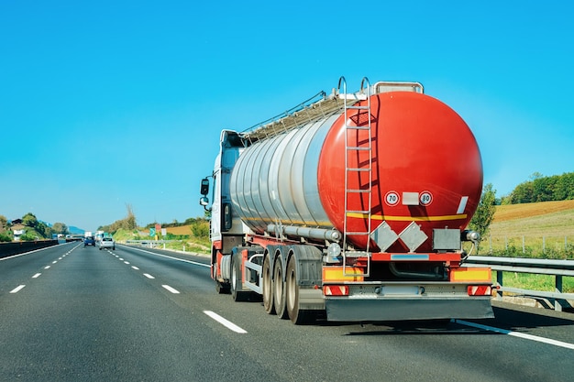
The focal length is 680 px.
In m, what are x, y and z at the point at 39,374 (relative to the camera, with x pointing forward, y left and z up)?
(6.44, 2.35, -1.75)

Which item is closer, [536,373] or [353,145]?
[536,373]

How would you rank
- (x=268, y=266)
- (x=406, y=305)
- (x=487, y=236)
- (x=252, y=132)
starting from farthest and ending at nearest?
(x=487, y=236) → (x=252, y=132) → (x=268, y=266) → (x=406, y=305)

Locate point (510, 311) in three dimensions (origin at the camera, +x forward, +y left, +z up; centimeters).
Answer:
(1174, -388, -210)

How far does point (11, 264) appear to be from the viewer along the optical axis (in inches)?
1201

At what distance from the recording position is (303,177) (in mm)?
10023

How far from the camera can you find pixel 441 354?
24.5 ft

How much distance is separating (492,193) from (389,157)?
3797 cm

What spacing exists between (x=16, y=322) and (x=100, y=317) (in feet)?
4.16

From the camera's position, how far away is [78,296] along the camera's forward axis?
1446 cm

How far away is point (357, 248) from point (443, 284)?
1.23 metres

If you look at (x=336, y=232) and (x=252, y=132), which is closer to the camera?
(x=336, y=232)

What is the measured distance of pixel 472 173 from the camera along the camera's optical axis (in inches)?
362

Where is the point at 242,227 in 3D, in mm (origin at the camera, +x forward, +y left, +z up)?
(15867, 1044, -861)

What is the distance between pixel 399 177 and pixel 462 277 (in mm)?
1638

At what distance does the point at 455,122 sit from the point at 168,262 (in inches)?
1022

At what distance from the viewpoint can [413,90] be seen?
32.3 ft

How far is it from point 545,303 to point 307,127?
18.6 ft

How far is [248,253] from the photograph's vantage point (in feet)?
44.3

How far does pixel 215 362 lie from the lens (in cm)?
697

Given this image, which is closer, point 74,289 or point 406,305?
point 406,305

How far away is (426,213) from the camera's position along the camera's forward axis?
899cm

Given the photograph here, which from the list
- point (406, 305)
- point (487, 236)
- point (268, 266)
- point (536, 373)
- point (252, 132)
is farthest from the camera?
point (487, 236)
